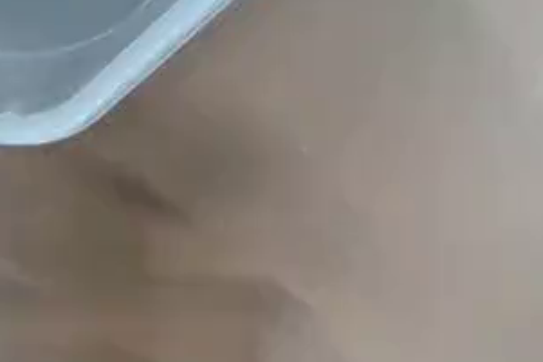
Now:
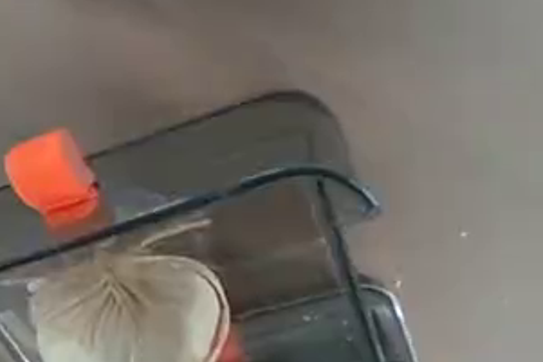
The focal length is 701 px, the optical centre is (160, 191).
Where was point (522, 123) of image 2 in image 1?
[458, 361]
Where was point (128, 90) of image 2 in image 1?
[139, 264]
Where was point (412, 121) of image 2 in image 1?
[375, 342]
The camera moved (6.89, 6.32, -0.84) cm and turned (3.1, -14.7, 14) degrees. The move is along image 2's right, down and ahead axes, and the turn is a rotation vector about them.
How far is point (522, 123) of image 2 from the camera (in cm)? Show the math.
Match in image 1: (458, 361)
Lens distortion: small
With the camera's turn undone = (458, 361) rotated by (-3.1, 14.7, -14) degrees = (754, 318)
Shift in x = 754 − 522 = 232 px
Pixels from centre = 754 − 160 = 594 px
Depth = (focal length × move right − pixels from centre × move ahead) / shift = (701 × 6.89 − 594 × (-0.84)) / 232 = (4829.89 − (-498.96)) / 232 = 5328.85 / 232 = 23.0 cm
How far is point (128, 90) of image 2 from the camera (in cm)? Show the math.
Match in image 1: (139, 264)
Lens distortion: small
With the camera's turn undone = (139, 264) rotated by (-3.1, 14.7, -14) degrees = (344, 286)
Shift in x = 344 − 128 = 216 px
Pixels from centre = 344 − 160 = 184 px
Depth = (focal length × move right − pixels from centre × move ahead) / shift = (701 × 6.89 − 184 × (-0.84)) / 216 = (4829.89 − (-154.56)) / 216 = 4984.45 / 216 = 23.1 cm
